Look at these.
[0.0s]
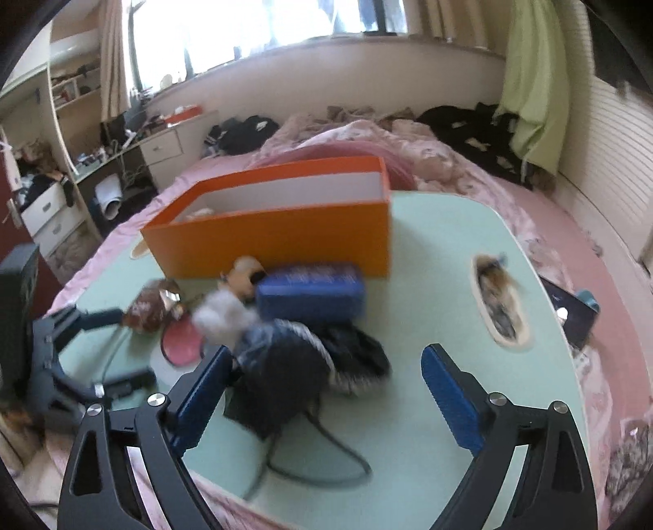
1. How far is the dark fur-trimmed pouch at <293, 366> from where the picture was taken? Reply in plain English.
Roughly 112 mm from the viewpoint.
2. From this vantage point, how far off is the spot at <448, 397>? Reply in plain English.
76 mm.
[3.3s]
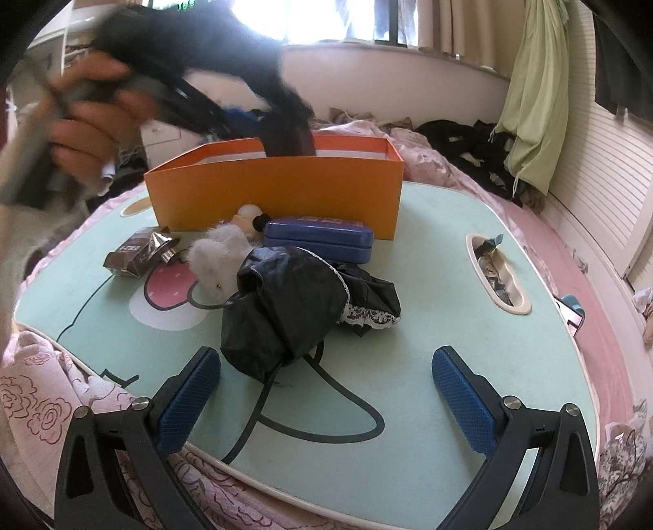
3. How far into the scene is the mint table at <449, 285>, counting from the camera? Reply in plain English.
It's about 160 mm away.
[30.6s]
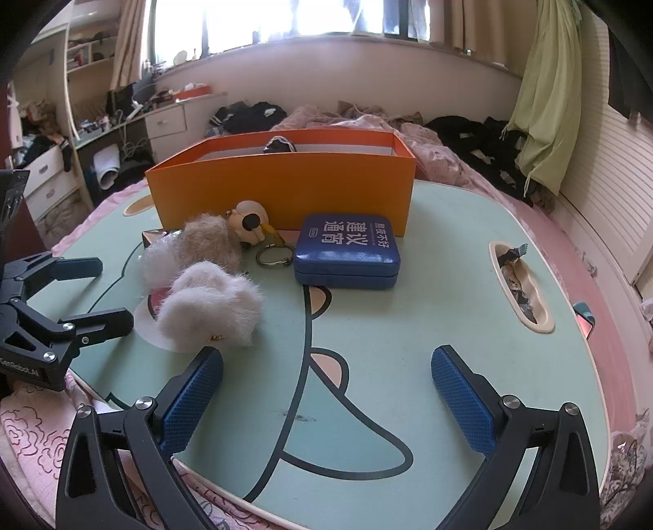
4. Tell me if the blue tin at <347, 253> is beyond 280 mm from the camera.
no
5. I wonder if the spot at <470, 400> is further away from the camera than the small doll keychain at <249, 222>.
no
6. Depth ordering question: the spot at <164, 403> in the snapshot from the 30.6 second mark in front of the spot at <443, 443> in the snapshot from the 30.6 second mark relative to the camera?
yes
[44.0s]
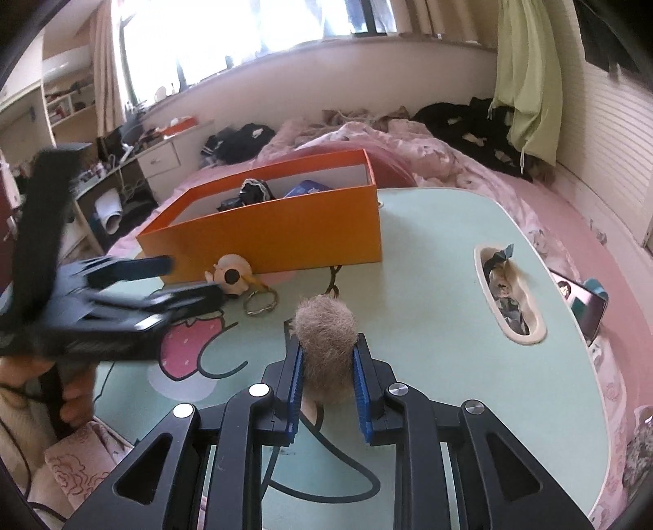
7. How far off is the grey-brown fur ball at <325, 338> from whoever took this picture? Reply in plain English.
Depth: 107 mm.
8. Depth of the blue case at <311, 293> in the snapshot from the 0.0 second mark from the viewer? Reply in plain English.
147 mm, roughly.
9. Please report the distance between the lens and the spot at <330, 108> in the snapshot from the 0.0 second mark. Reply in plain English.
1124 mm, roughly.
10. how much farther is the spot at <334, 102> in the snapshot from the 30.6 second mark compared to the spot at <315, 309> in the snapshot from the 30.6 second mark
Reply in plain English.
That's about 1018 mm.
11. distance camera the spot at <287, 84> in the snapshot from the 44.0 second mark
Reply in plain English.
Estimated at 1110 mm.
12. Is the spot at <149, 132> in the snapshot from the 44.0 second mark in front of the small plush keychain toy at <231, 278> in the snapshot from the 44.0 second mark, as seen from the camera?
no
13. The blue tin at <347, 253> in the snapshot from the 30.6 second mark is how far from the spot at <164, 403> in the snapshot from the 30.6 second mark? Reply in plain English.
It comes to 121 mm.
